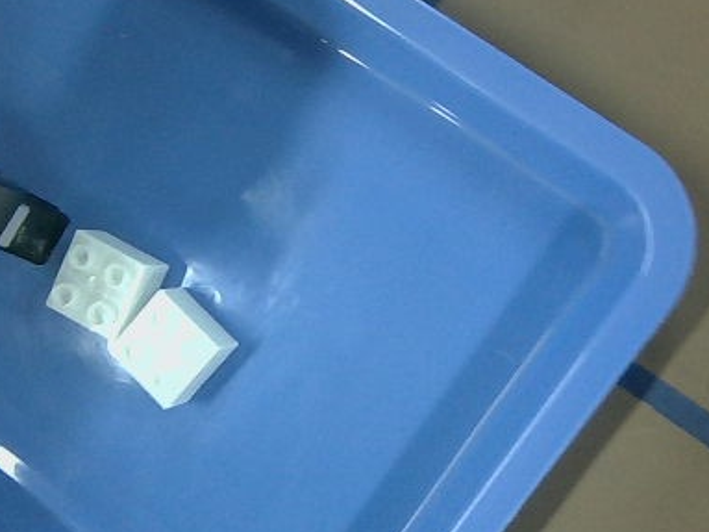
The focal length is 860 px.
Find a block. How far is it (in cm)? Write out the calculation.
Pixel: (171, 347)
Edge pixels: (136, 381), (206, 312)
Apparent size = sqrt((206 - 136)**2 + (381 - 312)**2) = 98 px
True size ~ 3.6 cm
Distance from the camera = focal length * true size / apparent size = 860 * 3.6 / 98 = 31.6 cm
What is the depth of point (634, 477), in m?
0.298
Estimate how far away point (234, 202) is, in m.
0.324
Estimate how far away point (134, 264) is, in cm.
31.4
